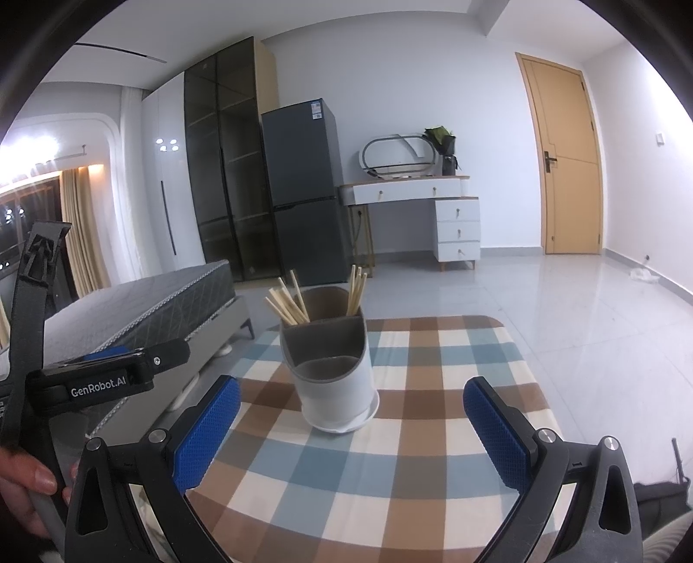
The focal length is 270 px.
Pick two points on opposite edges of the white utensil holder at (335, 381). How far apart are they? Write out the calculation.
True span ≈ 20.3 cm
Edge pixels: (314, 287), (340, 433)
Span in the image = √((340 - 314)² + (433 - 287)²) = 148 px
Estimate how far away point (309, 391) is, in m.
0.307
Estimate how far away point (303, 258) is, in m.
1.965
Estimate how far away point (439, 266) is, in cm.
209.3
